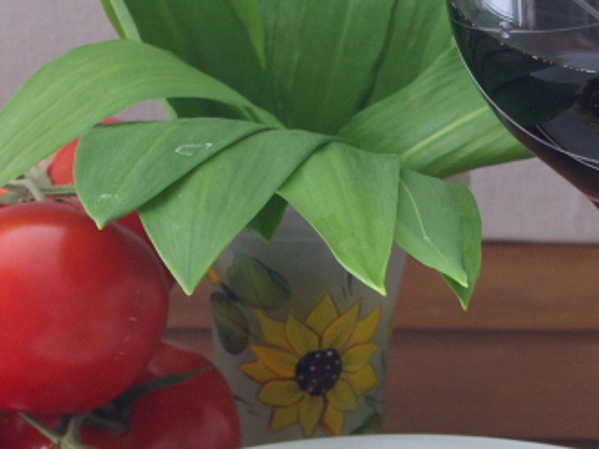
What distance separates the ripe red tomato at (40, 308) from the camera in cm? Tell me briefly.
68.9 centimeters.
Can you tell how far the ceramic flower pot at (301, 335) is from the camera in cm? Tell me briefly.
Close to 75.3 centimeters.
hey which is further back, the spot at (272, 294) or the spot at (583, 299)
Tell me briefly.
The spot at (583, 299) is the more distant one.
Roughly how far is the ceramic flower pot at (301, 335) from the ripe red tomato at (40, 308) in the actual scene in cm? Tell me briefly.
Close to 10.1 centimeters.
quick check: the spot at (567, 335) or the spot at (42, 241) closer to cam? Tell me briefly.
The closer one is the spot at (42, 241).
